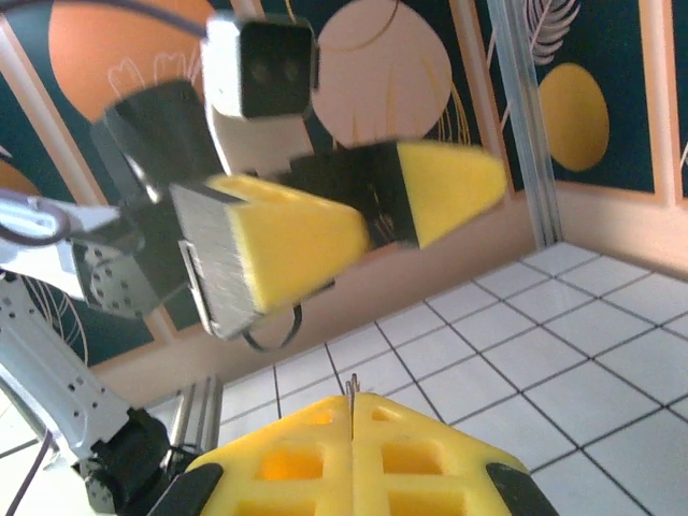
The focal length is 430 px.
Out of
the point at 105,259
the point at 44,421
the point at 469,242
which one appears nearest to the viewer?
the point at 105,259

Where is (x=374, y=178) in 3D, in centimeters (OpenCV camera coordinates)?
(1.8, -4.7, 24.1)

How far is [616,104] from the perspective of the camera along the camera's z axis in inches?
24.28

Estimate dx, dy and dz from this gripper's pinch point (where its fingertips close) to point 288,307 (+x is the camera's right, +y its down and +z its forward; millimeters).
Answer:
(-19, -20, 38)

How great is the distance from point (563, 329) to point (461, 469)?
60.5 cm

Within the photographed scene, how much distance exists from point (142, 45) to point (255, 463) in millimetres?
743

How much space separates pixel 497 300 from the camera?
717mm

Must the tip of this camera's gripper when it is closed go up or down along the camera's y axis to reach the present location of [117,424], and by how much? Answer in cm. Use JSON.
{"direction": "down", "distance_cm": 14.0}

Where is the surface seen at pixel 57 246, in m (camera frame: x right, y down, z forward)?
(-0.205, -0.011, 0.301)

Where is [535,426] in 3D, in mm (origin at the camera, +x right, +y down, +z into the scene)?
(211, 179, 462)

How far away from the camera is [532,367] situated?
0.545m

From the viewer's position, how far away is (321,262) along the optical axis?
12.6 cm

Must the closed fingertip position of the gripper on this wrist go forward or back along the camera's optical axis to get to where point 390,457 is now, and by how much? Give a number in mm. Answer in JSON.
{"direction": "back", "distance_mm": 23}

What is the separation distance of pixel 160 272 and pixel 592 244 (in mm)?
767

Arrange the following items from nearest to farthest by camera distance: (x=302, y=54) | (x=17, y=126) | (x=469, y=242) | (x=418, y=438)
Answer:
(x=418, y=438) → (x=302, y=54) → (x=17, y=126) → (x=469, y=242)

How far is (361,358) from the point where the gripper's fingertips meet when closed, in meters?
0.617

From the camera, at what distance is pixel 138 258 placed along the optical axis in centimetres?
26.8

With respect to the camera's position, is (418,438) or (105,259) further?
(105,259)

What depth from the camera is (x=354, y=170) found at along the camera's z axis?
231 mm

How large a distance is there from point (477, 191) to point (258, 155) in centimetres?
10.8

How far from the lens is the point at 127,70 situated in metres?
0.648

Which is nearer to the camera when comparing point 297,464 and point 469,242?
point 297,464

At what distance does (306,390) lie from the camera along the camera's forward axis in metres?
0.668

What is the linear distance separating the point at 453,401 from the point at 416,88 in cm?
53.2

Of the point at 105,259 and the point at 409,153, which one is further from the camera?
the point at 105,259

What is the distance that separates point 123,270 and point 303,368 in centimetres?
49.5

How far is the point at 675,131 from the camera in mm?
548
